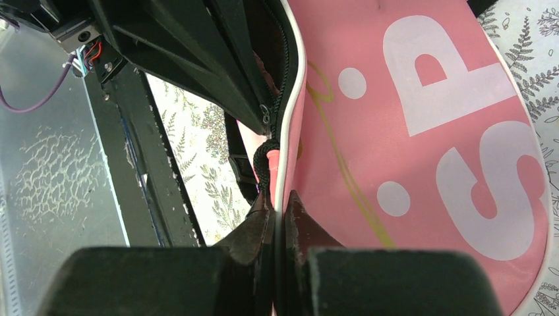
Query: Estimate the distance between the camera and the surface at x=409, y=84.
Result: ~7.4 inches
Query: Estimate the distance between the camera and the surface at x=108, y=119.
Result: ~18.1 inches
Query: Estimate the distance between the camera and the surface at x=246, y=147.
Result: ~6.0 inches
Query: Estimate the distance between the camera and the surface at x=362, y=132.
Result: ~6.7 inches
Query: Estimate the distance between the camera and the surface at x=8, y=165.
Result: ~24.0 inches
